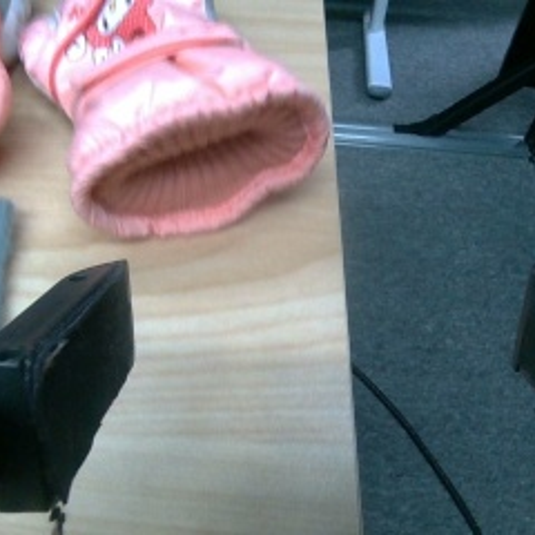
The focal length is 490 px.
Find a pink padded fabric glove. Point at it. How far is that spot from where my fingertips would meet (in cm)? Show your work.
Where the fingertips would meet: pixel (314, 295), depth ≈ 11.2 cm
Pink padded fabric glove: pixel (201, 128), depth ≈ 16.3 cm
Forward = object depth - fingertip depth = 16.3 - 11.2 = 5.1 cm
Right of the fingertips ≈ -3.4 cm
Down from the fingertips ≈ -5.3 cm
Distance = √(forward² + right² + down²) = √(5.1² + (-3.4)² + (-5.3)²) = 8.1 cm
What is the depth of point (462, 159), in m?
1.231
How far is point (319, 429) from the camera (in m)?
0.149
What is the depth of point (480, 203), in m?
1.133
